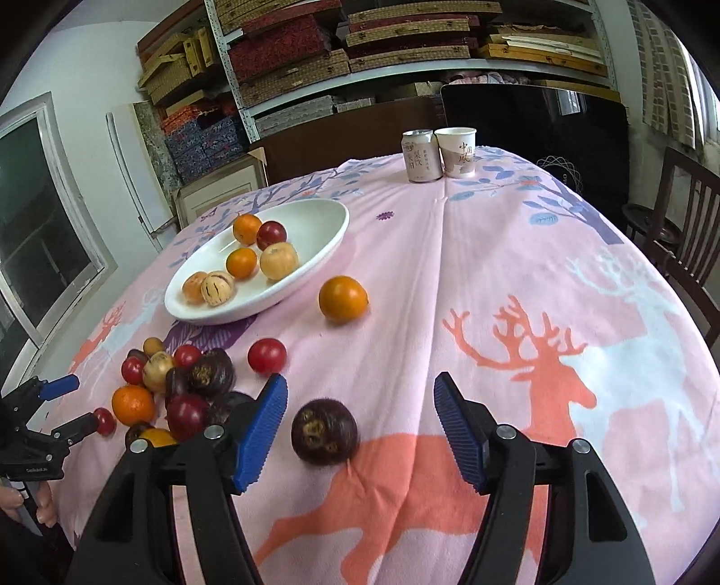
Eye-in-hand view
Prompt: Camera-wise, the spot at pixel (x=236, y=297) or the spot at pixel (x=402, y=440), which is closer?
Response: the spot at pixel (x=402, y=440)

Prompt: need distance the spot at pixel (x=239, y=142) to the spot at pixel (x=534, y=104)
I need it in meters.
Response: 1.436 meters

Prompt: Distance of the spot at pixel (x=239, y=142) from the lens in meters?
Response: 1.187 meters

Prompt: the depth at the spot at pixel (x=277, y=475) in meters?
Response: 0.136 meters

